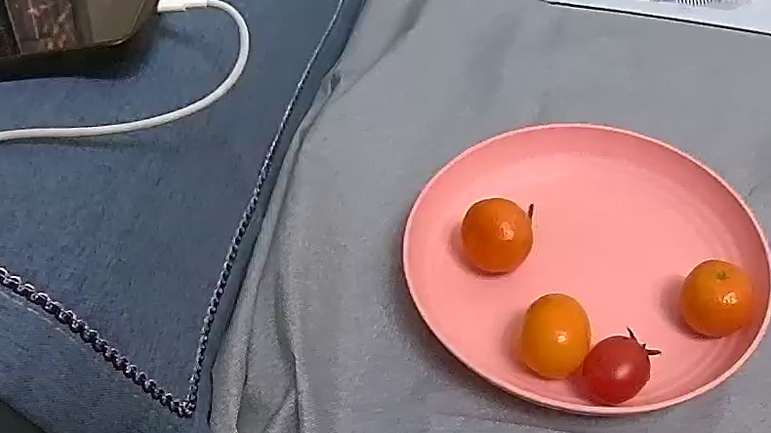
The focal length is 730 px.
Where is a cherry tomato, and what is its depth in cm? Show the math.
Pixel: (617, 367)
Opposite edges: (590, 349), (642, 388)
Apparent size = √((642 - 590)² + (388 - 349)²) = 65 px
Actual size ≈ 3.1 cm
Distance = focal length × actual size / apparent size = 730 × 3.1 / 65 = 34.8 cm
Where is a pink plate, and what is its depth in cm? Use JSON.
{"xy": [579, 173], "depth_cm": 42.8}
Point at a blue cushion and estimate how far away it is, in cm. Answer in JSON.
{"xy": [69, 279], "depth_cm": 25.4}
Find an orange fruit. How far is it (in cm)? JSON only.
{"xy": [714, 296], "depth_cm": 33.8}
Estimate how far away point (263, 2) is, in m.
0.401
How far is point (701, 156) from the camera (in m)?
0.446
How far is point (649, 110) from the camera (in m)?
0.474
